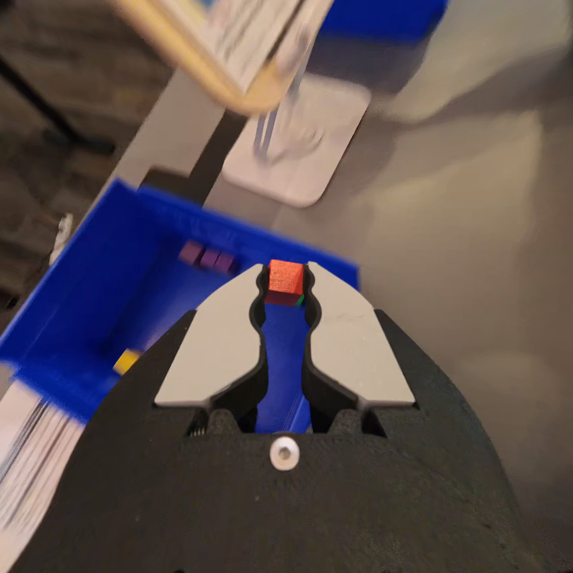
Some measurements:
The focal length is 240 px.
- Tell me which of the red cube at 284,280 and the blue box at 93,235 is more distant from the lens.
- the blue box
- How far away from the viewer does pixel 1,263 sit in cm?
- about 137.9 cm
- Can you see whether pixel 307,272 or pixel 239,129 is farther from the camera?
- pixel 239,129
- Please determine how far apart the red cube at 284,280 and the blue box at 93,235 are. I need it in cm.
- about 25.3 cm
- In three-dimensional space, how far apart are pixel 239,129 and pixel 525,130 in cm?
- about 42.7 cm
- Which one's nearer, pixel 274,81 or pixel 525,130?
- pixel 274,81
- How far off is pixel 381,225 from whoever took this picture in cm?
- about 32.9 cm
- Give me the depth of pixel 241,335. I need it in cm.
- about 8.2 cm
